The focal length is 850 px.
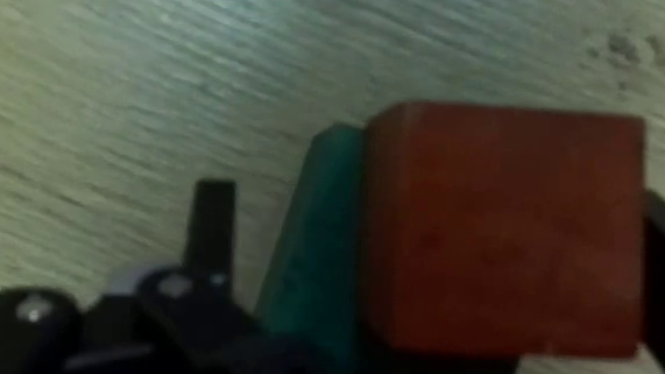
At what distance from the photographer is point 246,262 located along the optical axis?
224mm

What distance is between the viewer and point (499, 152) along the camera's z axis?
6.25 inches

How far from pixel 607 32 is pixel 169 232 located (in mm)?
129

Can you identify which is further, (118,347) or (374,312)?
(374,312)

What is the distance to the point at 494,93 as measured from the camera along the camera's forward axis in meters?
0.233

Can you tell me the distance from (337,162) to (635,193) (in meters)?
0.060

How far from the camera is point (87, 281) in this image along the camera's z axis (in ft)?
0.719

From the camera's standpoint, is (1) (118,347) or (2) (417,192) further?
(2) (417,192)

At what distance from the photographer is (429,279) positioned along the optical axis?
0.158 metres

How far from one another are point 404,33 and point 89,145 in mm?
89

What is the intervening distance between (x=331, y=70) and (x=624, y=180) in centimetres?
9.2

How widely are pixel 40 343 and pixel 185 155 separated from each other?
124 millimetres

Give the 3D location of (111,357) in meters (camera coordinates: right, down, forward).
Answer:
(-0.029, 0.022, 0.112)

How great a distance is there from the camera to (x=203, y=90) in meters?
0.224

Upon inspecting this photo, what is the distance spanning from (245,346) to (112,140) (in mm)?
133

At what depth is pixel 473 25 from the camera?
0.233 m

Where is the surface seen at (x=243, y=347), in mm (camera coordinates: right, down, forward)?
(-10, 19, 100)

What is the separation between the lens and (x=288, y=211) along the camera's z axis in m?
0.213

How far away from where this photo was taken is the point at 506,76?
0.234 meters

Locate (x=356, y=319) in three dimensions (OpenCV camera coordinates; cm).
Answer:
(0.5, 2.7, 17.9)
